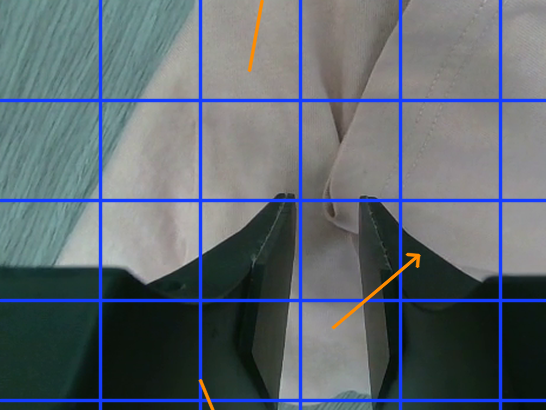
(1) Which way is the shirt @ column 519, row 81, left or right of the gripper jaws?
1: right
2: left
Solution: 1
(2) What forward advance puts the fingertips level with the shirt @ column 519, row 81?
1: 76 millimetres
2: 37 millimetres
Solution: 2
